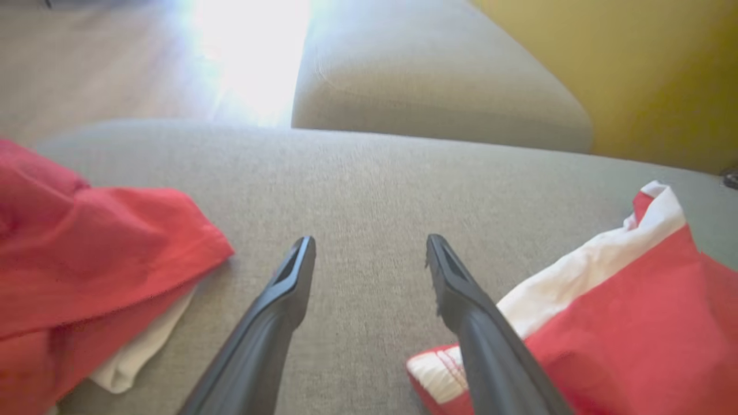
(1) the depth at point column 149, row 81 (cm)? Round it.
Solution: approximately 92 cm
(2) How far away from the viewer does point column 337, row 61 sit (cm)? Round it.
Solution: approximately 48 cm
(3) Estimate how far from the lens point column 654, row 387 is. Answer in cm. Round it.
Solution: approximately 12 cm
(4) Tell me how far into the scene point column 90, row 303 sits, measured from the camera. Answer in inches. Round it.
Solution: approximately 5 in
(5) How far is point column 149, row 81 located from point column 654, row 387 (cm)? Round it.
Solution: approximately 127 cm
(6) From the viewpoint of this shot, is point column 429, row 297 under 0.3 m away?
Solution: yes
